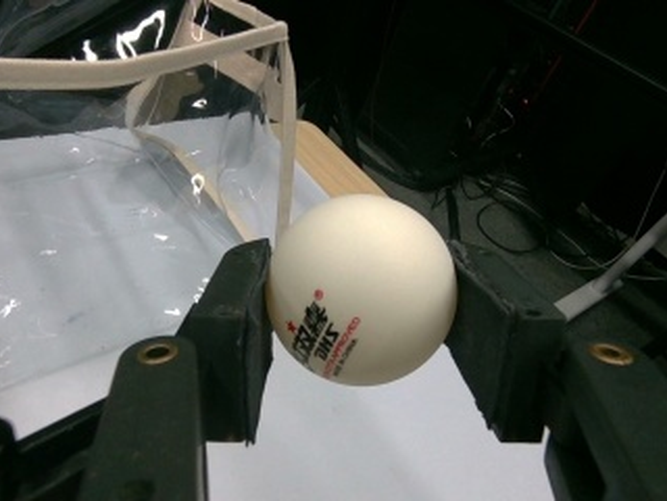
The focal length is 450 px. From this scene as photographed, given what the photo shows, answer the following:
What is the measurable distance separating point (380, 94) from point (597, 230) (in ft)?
3.17

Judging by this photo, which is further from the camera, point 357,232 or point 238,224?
point 238,224

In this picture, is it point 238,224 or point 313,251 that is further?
point 238,224

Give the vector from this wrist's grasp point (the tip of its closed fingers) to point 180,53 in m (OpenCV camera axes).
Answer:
(-0.075, -0.095, 0.089)

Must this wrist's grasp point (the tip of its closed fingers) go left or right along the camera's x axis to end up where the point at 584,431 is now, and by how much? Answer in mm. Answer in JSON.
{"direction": "right", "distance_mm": 28}

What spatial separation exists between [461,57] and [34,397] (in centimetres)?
142.6

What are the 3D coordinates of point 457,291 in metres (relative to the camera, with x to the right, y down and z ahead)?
(0.025, 0.008, 0.091)

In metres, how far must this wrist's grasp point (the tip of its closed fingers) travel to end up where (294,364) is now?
0.25

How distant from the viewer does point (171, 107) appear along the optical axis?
0.46 m

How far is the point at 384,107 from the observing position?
1.60 metres

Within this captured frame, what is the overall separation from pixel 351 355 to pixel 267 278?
0.02m

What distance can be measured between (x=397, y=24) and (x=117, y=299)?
1.34 meters

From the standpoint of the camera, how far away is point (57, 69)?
16.1 centimetres

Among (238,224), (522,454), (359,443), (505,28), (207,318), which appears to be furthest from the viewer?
(505,28)

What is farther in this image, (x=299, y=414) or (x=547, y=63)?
(x=547, y=63)

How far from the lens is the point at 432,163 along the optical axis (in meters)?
1.65

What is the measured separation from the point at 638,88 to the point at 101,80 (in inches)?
38.11

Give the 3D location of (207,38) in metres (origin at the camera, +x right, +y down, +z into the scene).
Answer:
(-0.111, -0.187, 0.394)

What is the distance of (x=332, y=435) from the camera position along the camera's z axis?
0.31m

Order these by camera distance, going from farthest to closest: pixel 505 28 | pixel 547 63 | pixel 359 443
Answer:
pixel 547 63 → pixel 505 28 → pixel 359 443

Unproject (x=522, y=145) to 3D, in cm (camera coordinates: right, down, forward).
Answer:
(77.0, -43.1, 186.9)

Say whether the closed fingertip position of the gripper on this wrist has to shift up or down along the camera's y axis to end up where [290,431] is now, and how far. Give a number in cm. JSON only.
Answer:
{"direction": "down", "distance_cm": 11.7}

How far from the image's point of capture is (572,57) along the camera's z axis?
91.6 cm

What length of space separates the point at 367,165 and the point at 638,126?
830mm

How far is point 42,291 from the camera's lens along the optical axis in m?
0.33

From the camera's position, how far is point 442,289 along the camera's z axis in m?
0.09

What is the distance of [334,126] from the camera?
1.61 meters
